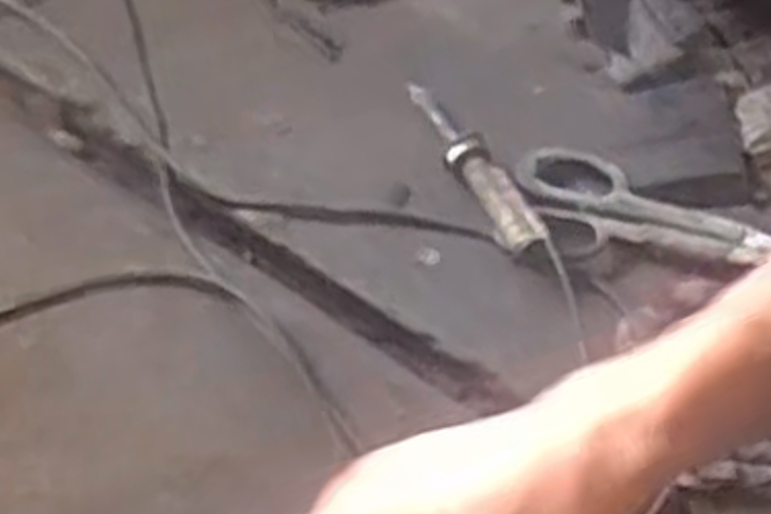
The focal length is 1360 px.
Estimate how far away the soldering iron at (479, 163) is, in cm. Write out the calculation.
Edges: (413, 82), (531, 251)
True size parallel to the image plane: about 14.2 cm
Apparent size = sqrt((531 - 413)^2 + (251 - 82)^2) = 206 px
Distance = focal length * true size / apparent size = 1360 * 14.2 / 206 = 93.7 cm
